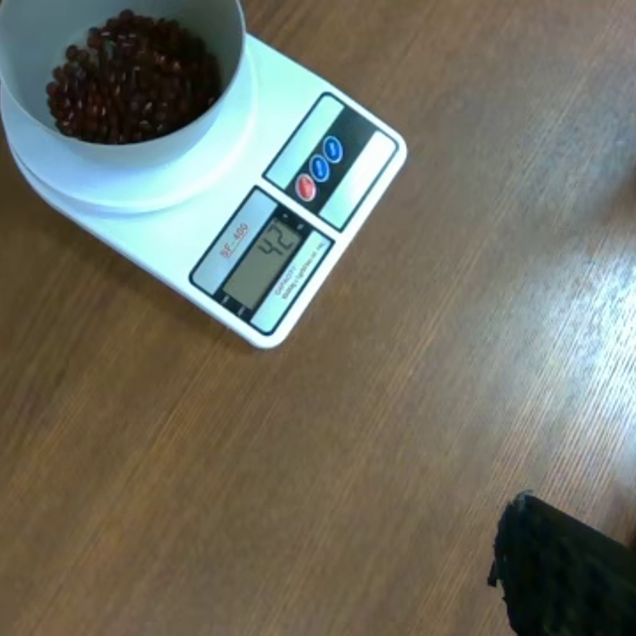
- Distance from the end of the fingers to the scale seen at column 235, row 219, please. [centimeters]
- 24.1 centimeters
